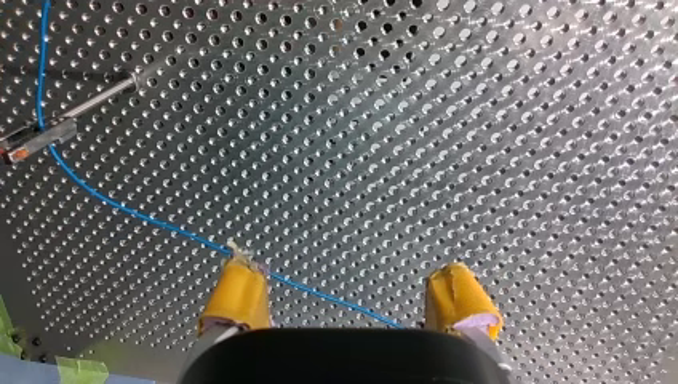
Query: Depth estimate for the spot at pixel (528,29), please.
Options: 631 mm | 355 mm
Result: 355 mm
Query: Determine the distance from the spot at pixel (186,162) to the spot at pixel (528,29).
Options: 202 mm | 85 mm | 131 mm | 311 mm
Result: 311 mm
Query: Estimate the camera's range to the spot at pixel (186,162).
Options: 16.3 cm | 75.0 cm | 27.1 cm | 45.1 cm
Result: 45.1 cm
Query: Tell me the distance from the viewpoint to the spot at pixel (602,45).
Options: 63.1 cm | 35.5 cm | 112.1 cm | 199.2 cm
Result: 35.5 cm
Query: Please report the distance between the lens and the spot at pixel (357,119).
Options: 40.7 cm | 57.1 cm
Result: 40.7 cm
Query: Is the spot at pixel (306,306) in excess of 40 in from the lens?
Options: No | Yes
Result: No
